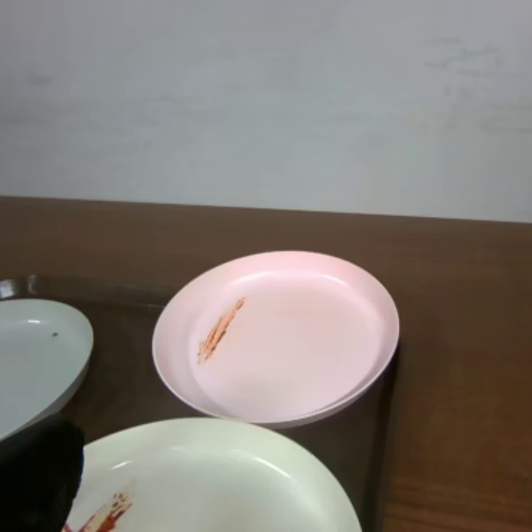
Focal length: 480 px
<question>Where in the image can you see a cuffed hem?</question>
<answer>I don't see a cuffed hem.</answer>
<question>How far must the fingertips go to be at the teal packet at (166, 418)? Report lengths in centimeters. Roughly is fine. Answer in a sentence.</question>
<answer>This image doesn't seem to have a teal packet in it.</answer>
